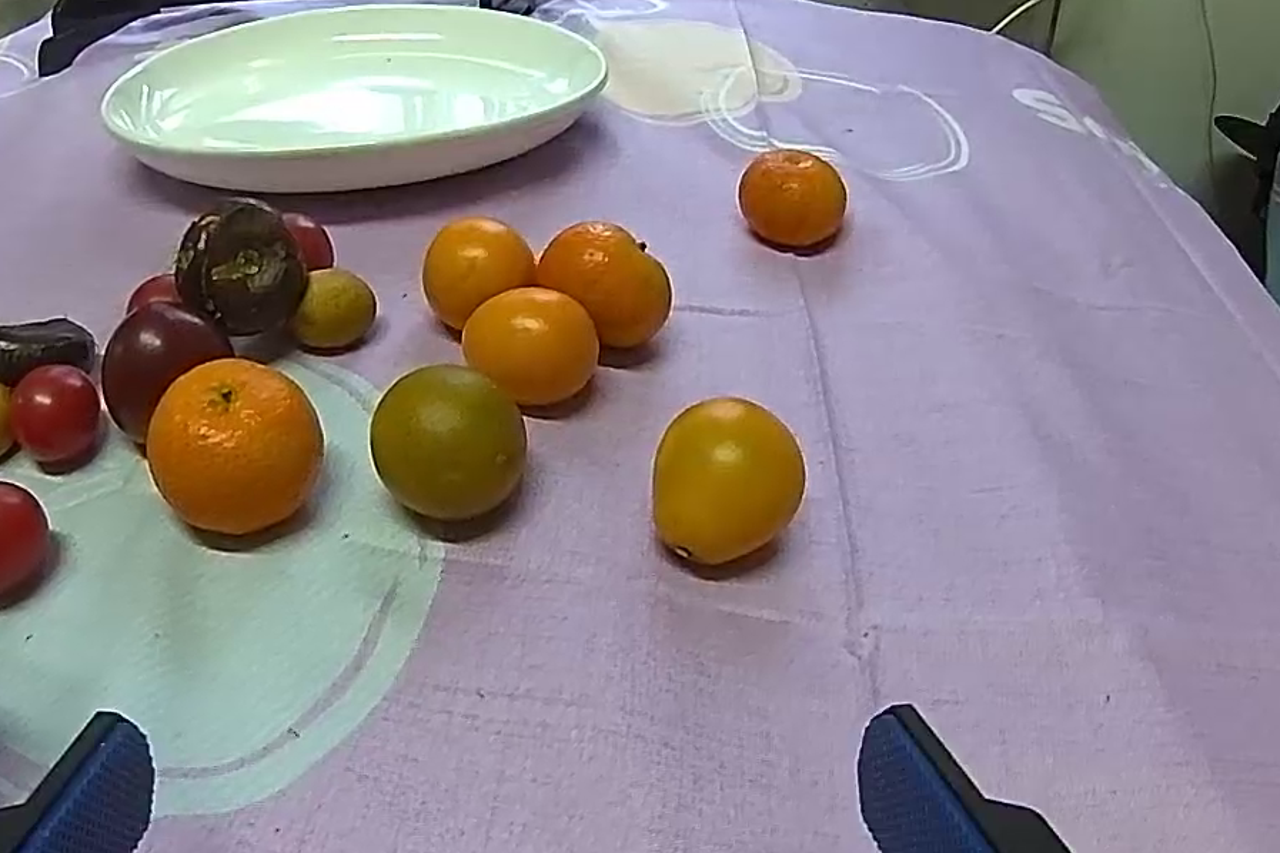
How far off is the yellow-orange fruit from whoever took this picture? Looks like 0.198 m.
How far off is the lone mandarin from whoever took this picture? Looks like 0.319 m.
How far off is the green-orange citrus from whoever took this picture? Looks like 0.206 m.
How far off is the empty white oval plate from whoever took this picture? Looks like 0.442 m.
